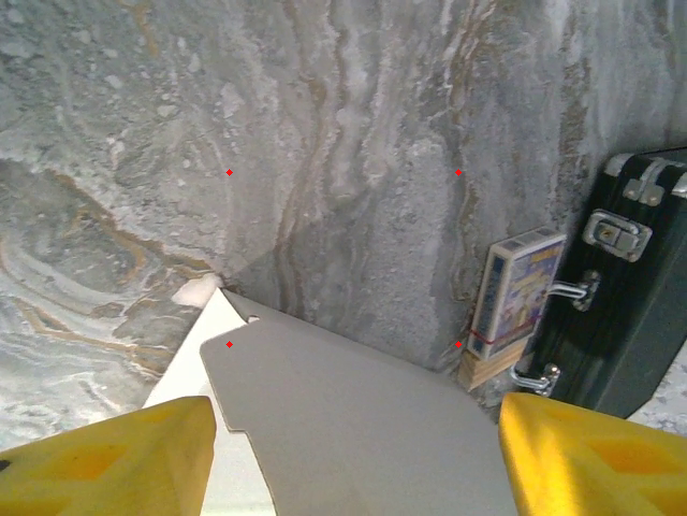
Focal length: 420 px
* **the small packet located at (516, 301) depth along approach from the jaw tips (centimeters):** 17.9
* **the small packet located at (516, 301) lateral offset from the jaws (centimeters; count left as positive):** -11.2
